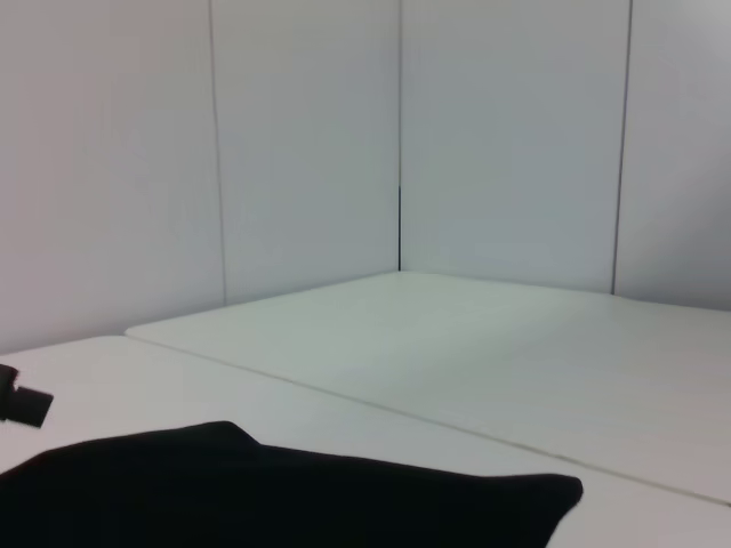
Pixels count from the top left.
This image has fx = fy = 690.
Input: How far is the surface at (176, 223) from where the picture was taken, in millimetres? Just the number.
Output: 940
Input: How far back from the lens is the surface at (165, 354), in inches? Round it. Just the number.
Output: 30
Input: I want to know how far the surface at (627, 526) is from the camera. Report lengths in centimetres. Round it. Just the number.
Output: 40
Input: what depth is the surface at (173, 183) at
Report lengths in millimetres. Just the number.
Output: 927
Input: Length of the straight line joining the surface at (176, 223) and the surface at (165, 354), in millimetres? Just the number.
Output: 233
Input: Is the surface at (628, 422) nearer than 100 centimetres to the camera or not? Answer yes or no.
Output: Yes
